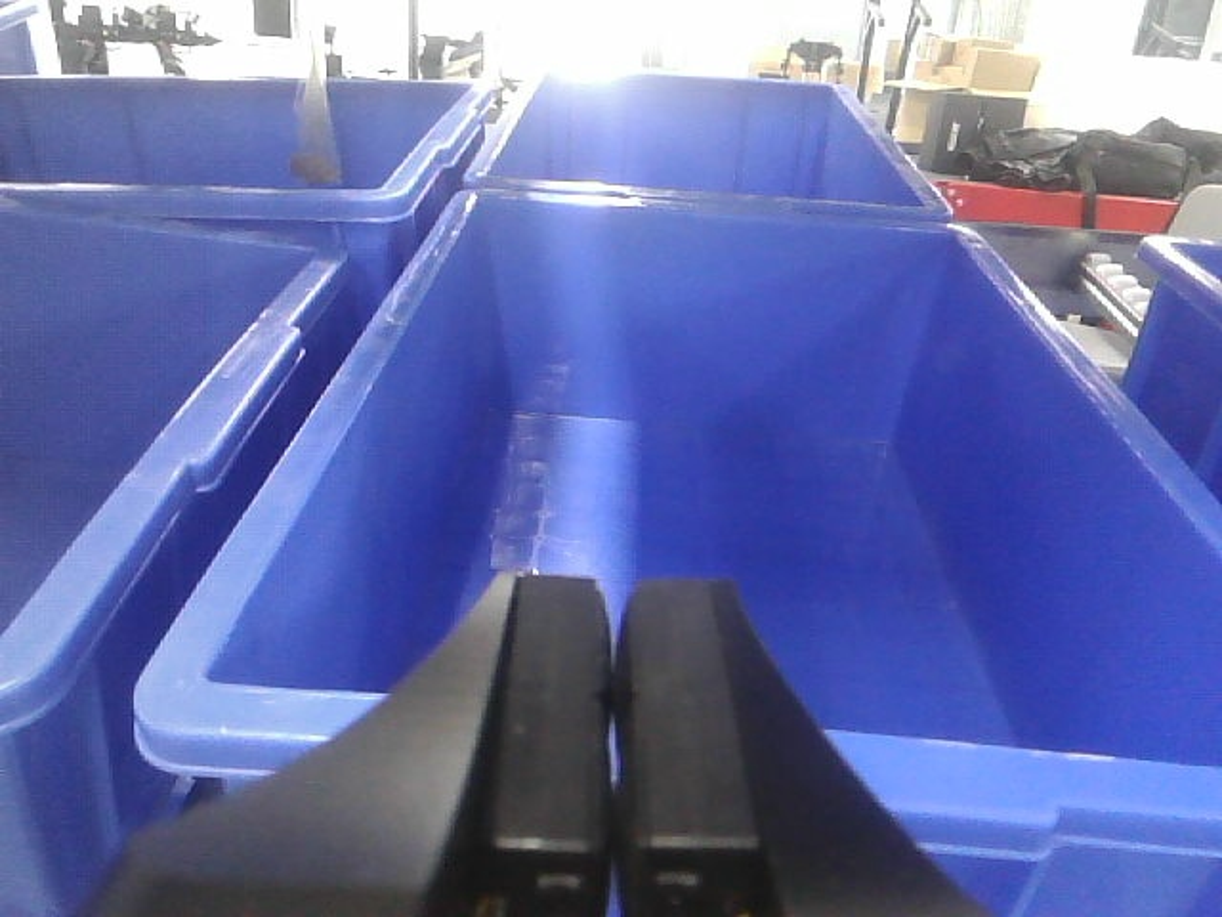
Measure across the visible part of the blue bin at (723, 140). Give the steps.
Real size: about 33.6 cm
Edge pixels: (499, 124), (901, 154)
Size in the image = sqrt((901 - 499)^2 + (154 - 124)^2) = 403 px
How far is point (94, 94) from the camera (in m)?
0.82
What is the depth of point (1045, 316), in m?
0.51
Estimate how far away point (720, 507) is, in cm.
61.9
